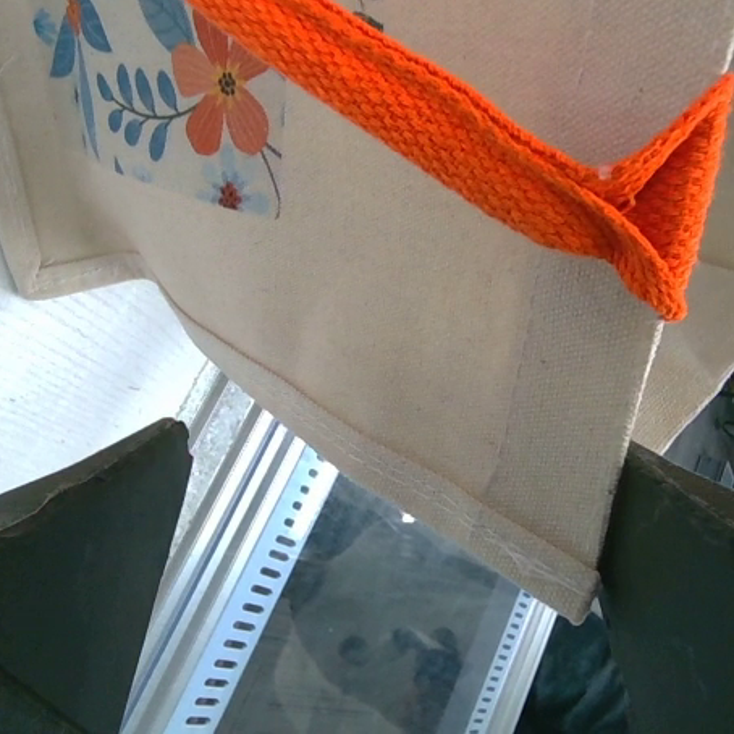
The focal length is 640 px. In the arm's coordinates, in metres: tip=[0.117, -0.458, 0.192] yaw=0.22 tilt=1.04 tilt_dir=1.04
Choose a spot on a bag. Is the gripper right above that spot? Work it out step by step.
Bag: at (375, 290)
Going straight down, the gripper lands at: (68, 343)
Error right in the image ≈ -0.008 m, after correcting for the viewing angle (in raw pixels, the point is right of the landing spot)
Error up in the image ≈ 0.034 m
Image right, in the arm's axes = (cos(yaw), sin(yaw)) = (cos(0.22), sin(0.22)) = (0.976, 0.218)
Image up, in the arm's axes = (-sin(yaw), cos(yaw)) = (-0.218, 0.976)
Move = error right × image right + error up × image up = -0.008 × (0.976, 0.218) + 0.034 × (-0.218, 0.976) = (-0.015, 0.031) m
New position = tip + move = (0.117, -0.458) + (-0.015, 0.031) = (0.102, -0.427) m
Distance to move = √((-0.015)² + 0.031²) = 0.034 m
Lined up (within 0.02 m)? 0.034 ≥ 0.02, so no
